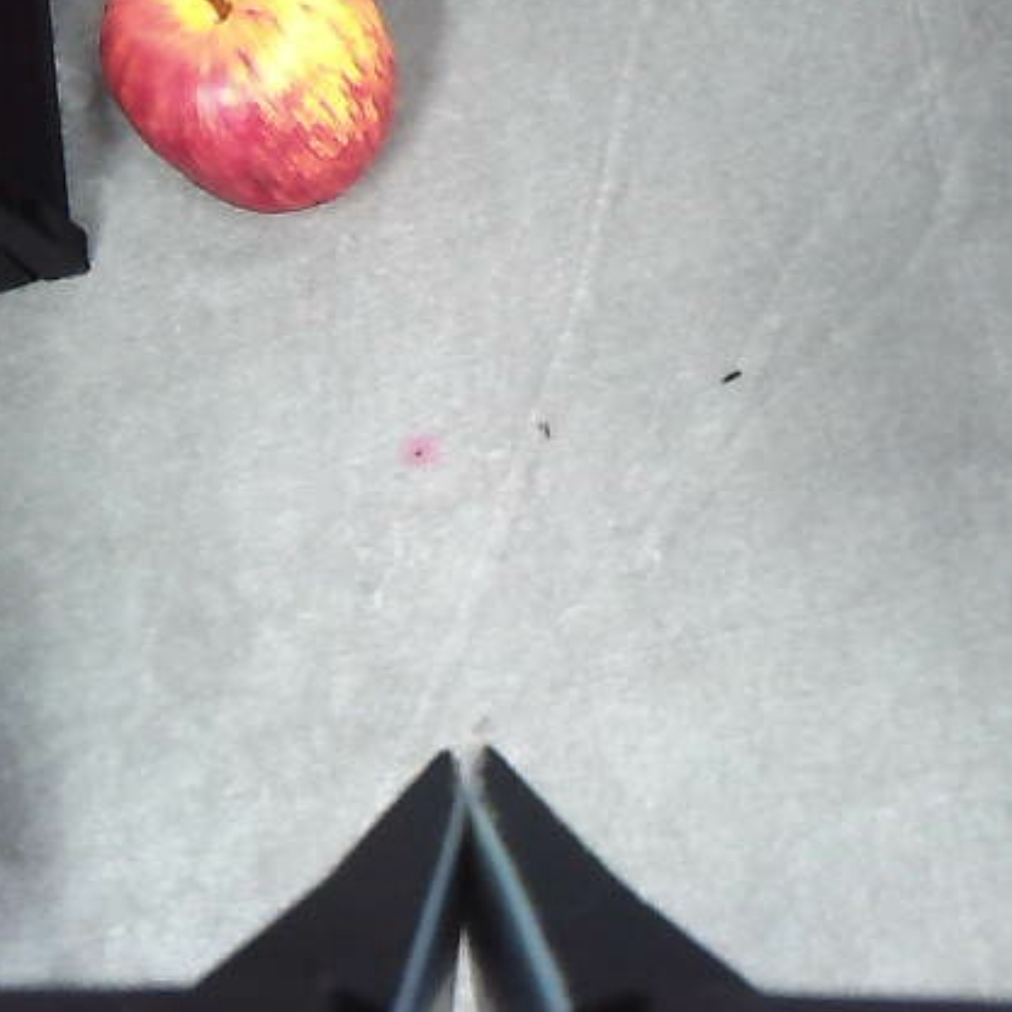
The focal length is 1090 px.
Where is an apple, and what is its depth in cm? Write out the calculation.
Location: (249, 83)
Opposite edges: (115, 99), (395, 99)
Apparent size = 395 − 115 = 280 px
Physical size ≈ 7.4 cm
Depth = focal length × physical size ÷ apparent size = 1090 × 7.4 ÷ 280 = 28.8 cm
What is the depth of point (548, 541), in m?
0.306
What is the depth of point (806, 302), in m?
0.297
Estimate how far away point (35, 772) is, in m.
0.334
